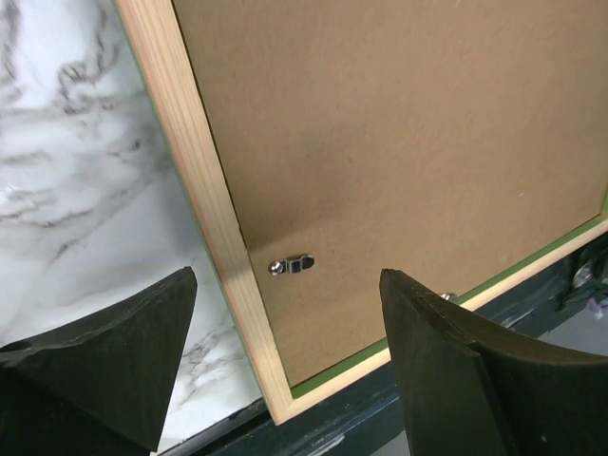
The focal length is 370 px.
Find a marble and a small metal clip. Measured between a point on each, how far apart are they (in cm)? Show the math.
Marble: pixel (98, 223), depth ≈ 14.6 cm
Small metal clip: pixel (292, 265), depth ≈ 18.6 cm
Difference across the image ≈ 7.8 cm
Depth difference = 18.6 − 14.6 = 4.0 cm
Straight-line distance = √(difference across the image² + depth difference²) = √(7.8² + 4.0²) = 8.8 cm
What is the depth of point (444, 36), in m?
0.180
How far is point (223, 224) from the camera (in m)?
0.154
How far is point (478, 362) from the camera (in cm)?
6.9
